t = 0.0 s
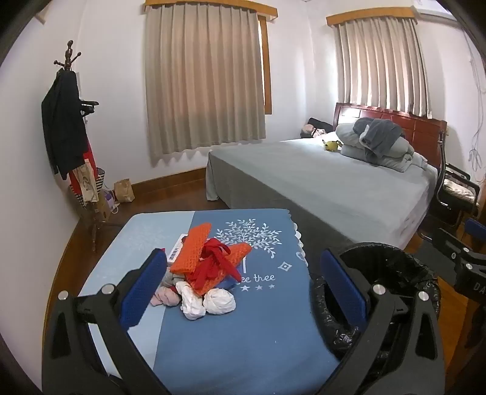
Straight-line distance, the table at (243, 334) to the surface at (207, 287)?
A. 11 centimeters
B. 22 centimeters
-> A
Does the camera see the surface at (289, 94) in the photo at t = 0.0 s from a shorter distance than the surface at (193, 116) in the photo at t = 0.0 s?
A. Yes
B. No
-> B
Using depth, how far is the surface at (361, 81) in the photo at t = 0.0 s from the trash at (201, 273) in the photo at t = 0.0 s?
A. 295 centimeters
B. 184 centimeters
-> A
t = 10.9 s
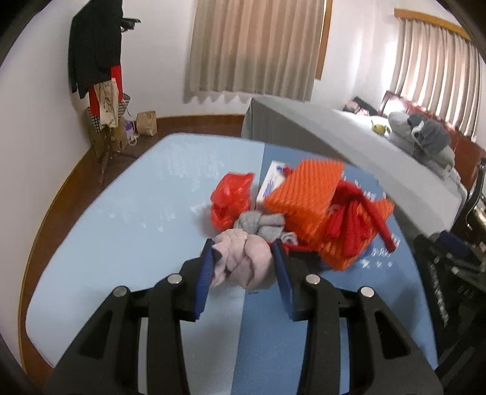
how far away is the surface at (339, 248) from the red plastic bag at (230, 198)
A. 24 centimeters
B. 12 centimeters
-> B
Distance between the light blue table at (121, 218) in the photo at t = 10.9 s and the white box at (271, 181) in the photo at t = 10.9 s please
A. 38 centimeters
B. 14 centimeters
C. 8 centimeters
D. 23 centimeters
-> D
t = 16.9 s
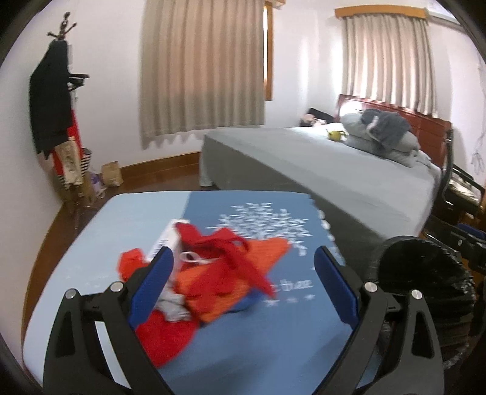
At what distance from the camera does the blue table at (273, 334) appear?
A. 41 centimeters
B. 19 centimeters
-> B
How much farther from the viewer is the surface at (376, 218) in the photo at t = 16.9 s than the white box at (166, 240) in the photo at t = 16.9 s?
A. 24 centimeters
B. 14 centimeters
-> A
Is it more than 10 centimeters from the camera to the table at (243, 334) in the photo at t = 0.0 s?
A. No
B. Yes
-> B
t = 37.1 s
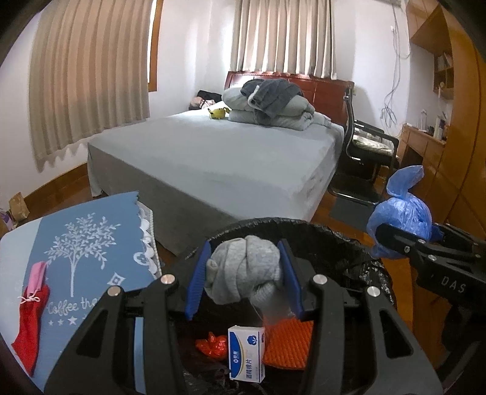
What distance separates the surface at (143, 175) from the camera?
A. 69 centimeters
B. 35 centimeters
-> A
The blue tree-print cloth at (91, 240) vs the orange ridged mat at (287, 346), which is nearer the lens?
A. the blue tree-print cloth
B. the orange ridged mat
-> B
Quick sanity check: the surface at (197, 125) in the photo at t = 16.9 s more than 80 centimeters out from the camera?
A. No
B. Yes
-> B
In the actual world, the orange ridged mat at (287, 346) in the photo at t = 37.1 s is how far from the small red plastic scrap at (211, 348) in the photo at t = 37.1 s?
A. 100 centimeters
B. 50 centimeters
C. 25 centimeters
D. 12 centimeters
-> D
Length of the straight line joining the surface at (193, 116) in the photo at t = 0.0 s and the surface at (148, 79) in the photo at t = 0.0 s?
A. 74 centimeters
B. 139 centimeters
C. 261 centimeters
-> A
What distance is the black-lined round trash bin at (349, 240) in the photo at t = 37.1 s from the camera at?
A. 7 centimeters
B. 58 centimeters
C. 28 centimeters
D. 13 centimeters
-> C
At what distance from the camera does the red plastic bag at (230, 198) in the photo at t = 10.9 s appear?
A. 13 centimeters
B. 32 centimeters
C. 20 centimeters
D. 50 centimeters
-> C
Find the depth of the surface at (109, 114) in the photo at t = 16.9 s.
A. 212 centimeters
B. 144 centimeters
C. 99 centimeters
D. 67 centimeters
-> B
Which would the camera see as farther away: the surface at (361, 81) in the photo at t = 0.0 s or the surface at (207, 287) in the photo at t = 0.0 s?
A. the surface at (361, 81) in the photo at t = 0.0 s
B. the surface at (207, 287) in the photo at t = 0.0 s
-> A
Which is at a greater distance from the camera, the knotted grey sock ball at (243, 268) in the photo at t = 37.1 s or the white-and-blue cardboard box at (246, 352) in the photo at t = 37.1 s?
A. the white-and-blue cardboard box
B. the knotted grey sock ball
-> A
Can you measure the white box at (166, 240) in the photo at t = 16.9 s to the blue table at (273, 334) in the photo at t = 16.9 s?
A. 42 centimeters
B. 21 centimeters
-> B
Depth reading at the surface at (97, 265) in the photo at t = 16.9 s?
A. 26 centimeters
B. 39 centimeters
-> A
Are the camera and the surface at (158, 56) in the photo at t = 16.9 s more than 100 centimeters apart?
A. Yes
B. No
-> A
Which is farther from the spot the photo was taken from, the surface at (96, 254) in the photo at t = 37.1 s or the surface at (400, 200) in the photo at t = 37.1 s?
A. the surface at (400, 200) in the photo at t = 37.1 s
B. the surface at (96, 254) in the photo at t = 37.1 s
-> B
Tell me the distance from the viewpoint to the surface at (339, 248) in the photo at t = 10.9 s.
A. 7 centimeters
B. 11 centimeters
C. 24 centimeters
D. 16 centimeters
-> D
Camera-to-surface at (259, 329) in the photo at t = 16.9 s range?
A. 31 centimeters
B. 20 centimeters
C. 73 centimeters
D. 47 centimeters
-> B
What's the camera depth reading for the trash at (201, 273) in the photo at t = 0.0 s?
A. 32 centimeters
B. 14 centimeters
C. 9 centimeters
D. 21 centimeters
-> A
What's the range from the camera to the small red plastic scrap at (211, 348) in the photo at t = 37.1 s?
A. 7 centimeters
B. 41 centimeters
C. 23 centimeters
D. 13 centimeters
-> C
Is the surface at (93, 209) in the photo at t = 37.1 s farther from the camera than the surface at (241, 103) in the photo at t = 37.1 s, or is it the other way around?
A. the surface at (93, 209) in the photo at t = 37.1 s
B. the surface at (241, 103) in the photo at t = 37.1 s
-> B
